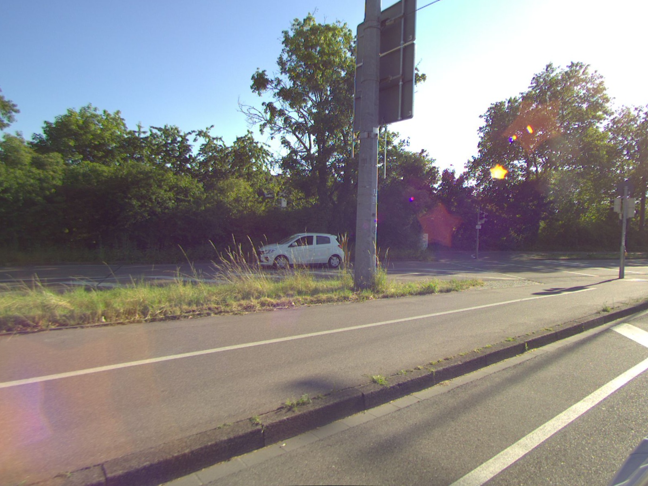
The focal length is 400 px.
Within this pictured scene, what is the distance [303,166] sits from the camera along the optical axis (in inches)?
882

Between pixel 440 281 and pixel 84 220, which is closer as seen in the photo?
pixel 440 281

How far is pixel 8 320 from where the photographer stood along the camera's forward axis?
502 centimetres

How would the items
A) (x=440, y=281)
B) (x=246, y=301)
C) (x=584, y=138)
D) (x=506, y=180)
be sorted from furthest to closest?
(x=506, y=180)
(x=584, y=138)
(x=440, y=281)
(x=246, y=301)

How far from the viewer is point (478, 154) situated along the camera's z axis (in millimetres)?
38641

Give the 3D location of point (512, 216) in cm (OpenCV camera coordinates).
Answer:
(1685, -224, 3552)

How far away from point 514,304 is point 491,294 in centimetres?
142

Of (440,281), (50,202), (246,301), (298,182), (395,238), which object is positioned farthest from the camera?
(395,238)

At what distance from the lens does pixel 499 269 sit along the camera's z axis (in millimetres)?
17531

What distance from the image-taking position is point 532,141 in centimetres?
3211

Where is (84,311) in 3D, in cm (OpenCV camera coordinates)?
(-338, 93, 579)

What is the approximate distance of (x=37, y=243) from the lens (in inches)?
700

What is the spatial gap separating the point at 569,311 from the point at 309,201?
22.2m

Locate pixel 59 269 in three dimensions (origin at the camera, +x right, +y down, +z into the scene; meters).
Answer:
(-9.60, 0.94, 14.89)

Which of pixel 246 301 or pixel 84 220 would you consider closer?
pixel 246 301

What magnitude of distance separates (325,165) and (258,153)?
8918mm

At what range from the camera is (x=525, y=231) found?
119 ft

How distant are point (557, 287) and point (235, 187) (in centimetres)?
1769

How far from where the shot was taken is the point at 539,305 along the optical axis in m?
7.82

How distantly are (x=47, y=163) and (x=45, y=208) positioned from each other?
4.48 m

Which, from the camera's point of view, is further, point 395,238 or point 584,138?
point 584,138

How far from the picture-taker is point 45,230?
17730 mm

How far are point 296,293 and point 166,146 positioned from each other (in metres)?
24.6
